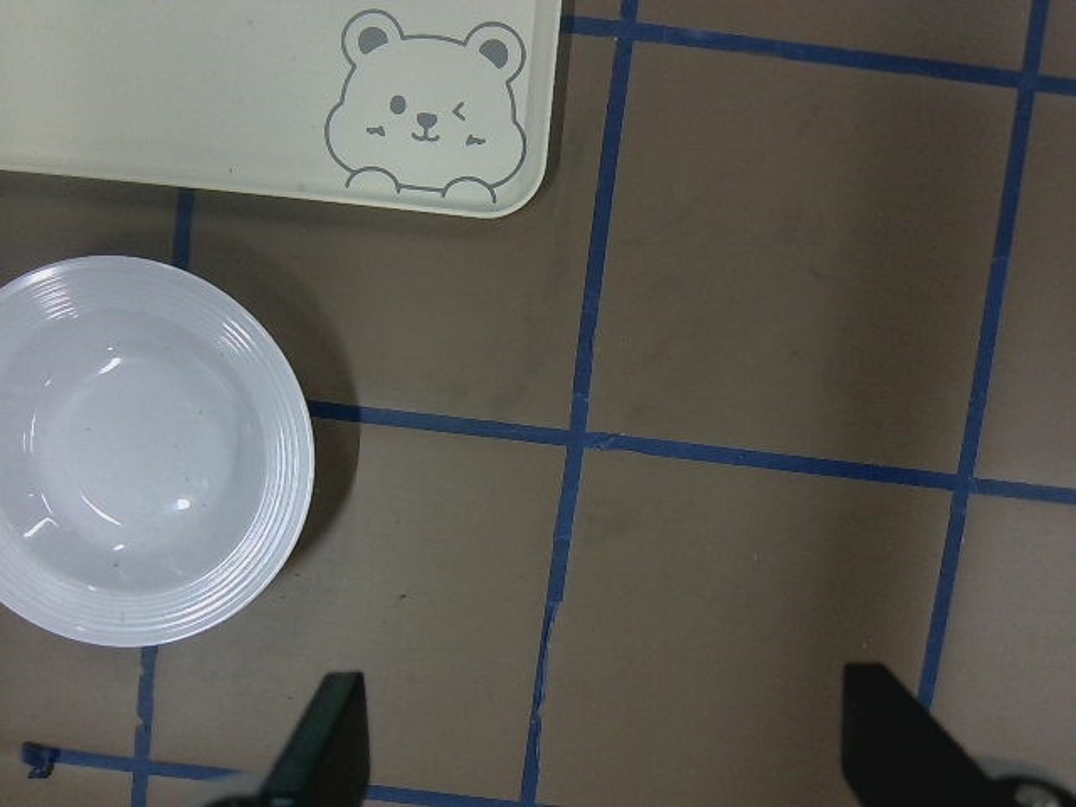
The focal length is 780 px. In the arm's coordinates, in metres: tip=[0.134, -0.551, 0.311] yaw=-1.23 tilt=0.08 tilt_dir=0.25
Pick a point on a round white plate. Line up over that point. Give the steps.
Round white plate: at (158, 441)
Spot straight below the gripper: (560, 482)
Gap right in the image: about -0.239 m
Gap up in the image: about 0.030 m
Image right, in the arm's axes = (cos(yaw), sin(yaw)) = (cos(-1.23), sin(-1.23)) = (0.334, -0.942)
Image up, in the arm's axes = (-sin(yaw), cos(yaw)) = (0.942, 0.334)
Move = gap right * image right + gap up * image up = -0.239 * (0.334, -0.942) + 0.030 * (0.942, 0.334) = (-0.052, 0.235) m
Goal = tip + move = (0.134, -0.551) + (-0.052, 0.235) = (0.082, -0.316) m
Length of the move = sqrt((-0.052)^2 + 0.235^2) = 0.241 m
Already lined up (within 0.02 m)? 0.241 >= 0.02, so no
